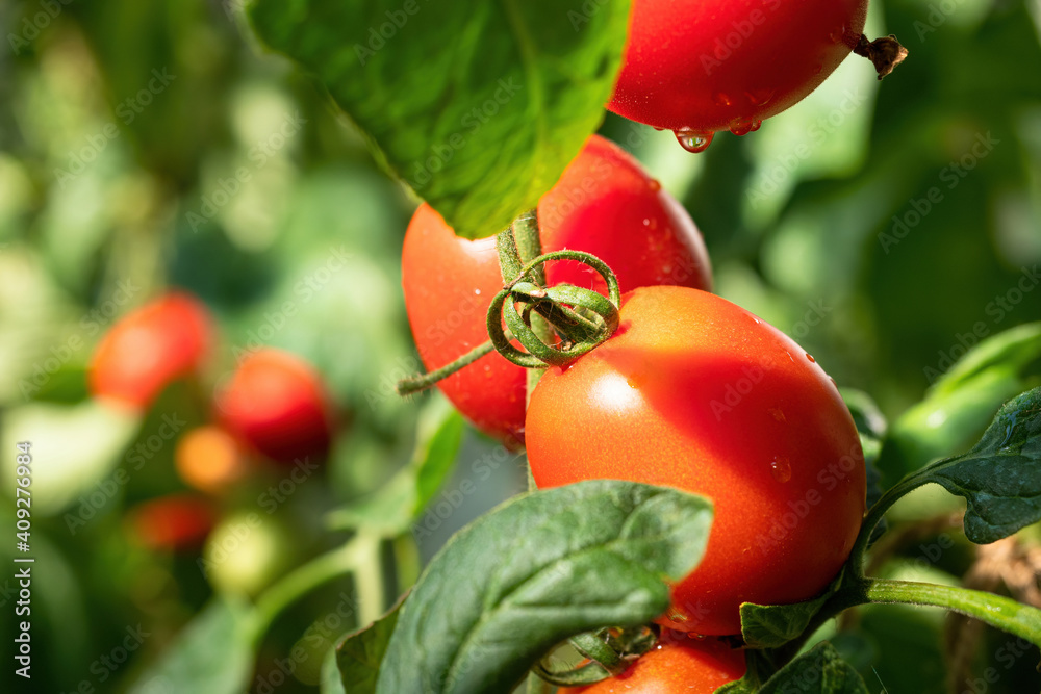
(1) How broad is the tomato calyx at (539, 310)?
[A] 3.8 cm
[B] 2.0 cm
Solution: [B] 2.0 cm
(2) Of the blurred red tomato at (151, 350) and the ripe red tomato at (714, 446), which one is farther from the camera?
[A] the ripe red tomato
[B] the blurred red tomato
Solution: [B] the blurred red tomato
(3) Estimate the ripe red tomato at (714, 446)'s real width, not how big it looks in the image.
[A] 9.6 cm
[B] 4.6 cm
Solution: [B] 4.6 cm
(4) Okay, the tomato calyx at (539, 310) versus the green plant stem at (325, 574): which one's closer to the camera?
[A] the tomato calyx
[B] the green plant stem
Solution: [A] the tomato calyx
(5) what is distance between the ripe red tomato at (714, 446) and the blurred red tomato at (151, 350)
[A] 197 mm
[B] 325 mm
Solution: [B] 325 mm
